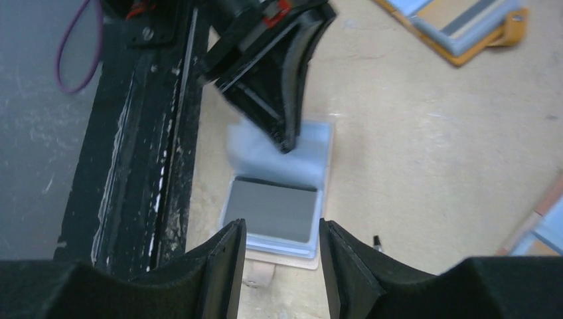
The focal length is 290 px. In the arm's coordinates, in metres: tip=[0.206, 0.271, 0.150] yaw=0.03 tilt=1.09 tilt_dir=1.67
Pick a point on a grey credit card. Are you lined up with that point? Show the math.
Grey credit card: at (274, 205)
Going straight down, the gripper lands at: (304, 228)
Error right in the picture ≈ -0.030 m
Error up in the picture ≈ 0.023 m
Picture right, in the arm's axes = (cos(yaw), sin(yaw)) = (cos(0.03), sin(0.03)) = (1.000, 0.030)
Picture up, in the arm's axes = (-sin(yaw), cos(yaw)) = (-0.030, 1.000)
Move = error right * picture right + error up * picture up = -0.030 * (1.000, 0.030) + 0.023 * (-0.030, 1.000) = (-0.031, 0.022) m
Goal = tip + move = (0.206, 0.271) + (-0.031, 0.022) = (0.175, 0.293) m
Length of the move = sqrt((-0.031)^2 + 0.022^2) = 0.038 m
Lined up (within 0.02 m)? 0.038 >= 0.02, so no
